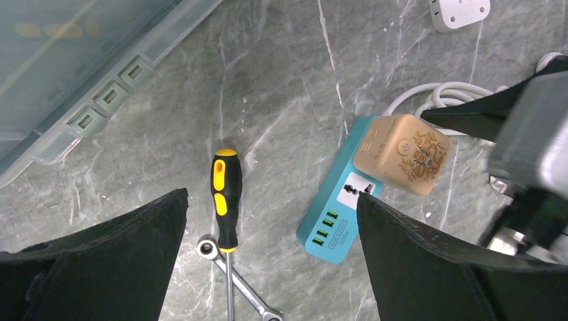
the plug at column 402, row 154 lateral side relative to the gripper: right
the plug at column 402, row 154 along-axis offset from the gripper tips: 7.4 centimeters
